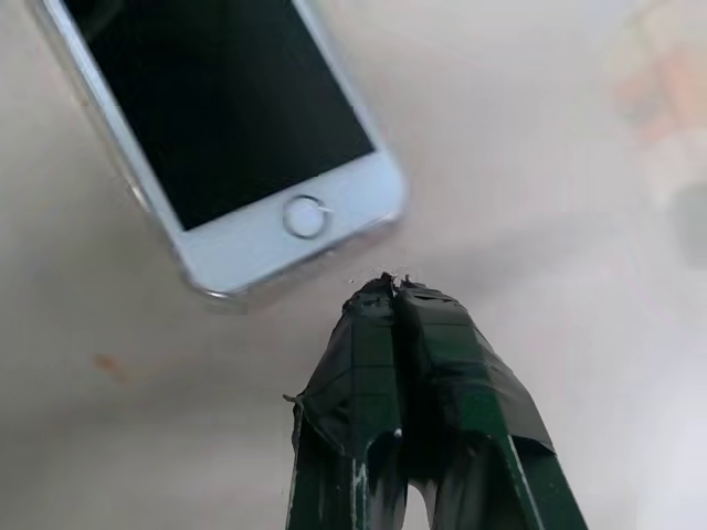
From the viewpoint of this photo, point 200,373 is 0.094 m away.
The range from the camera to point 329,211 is 0.105 m.
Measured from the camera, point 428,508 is 0.069 m away.
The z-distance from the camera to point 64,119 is 0.094 m.
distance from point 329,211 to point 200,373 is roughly 0.047 m
